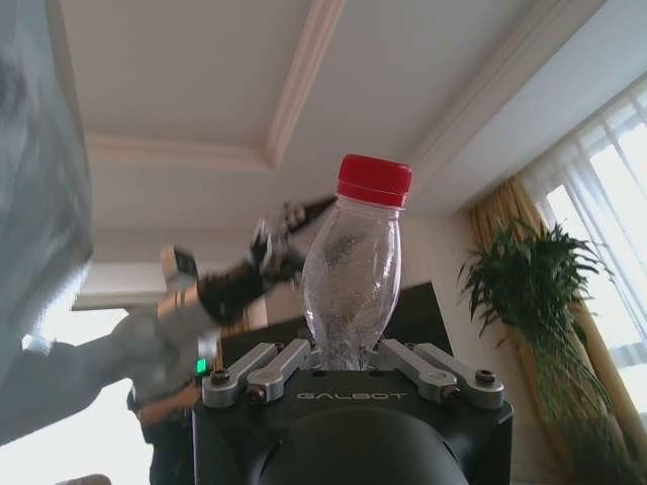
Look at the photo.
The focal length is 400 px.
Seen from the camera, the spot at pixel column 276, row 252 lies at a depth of 0.40 meters.
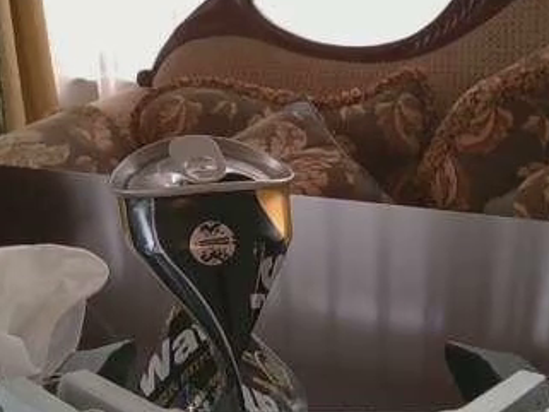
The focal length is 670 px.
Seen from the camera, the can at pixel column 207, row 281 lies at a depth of 0.18 meters.
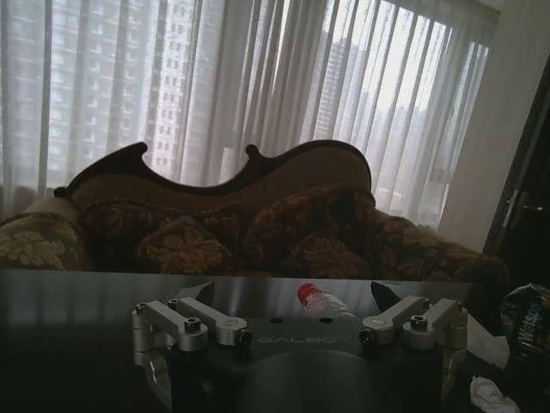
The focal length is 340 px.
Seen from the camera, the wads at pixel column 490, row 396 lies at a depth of 0.39 meters.
